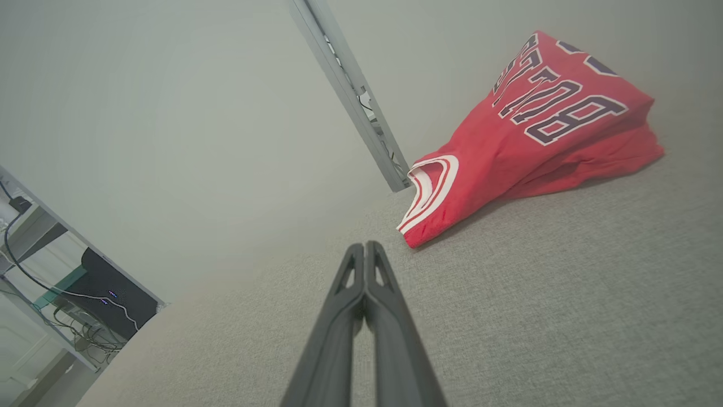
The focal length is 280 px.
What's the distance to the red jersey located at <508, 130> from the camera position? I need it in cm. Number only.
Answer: 25.6
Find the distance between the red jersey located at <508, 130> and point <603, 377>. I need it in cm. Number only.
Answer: 19.7
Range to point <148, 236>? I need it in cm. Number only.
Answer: 85.4
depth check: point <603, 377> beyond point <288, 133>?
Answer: Nope
